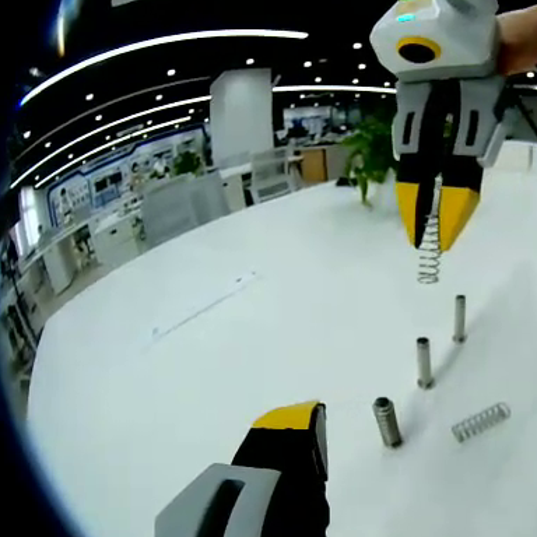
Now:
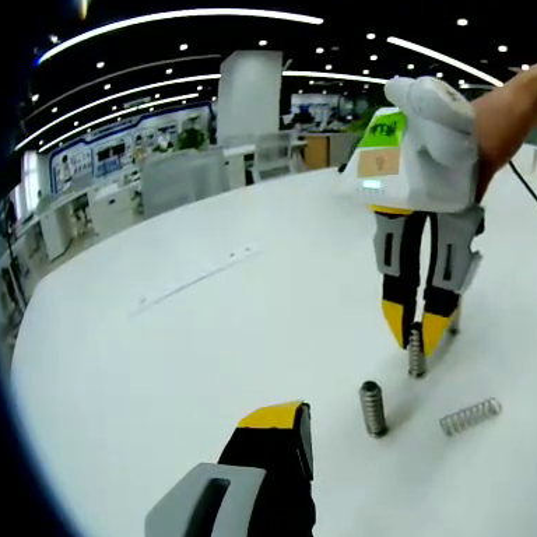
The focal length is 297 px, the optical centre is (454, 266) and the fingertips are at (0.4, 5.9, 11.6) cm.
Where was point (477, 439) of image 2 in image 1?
[487, 444]
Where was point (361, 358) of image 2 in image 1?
[373, 376]
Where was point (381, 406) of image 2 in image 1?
[394, 419]
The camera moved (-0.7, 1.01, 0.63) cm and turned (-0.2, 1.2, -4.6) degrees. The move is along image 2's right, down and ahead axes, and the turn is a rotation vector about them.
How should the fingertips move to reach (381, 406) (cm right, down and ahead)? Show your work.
In image 1: (394, 419)
Lens distortion: too large to triangulate
Depth by eye ≈ 19.2 cm
Right of the camera ≈ -5.2 cm
Down from the camera ≈ 10.0 cm
From the fingertips = (right, down, depth) − fingertips = (-5.2, 10.0, 19.2) − (0.4, 5.9, 11.6) = (-5.6, 4.1, 7.6) cm
Between the fingers? no
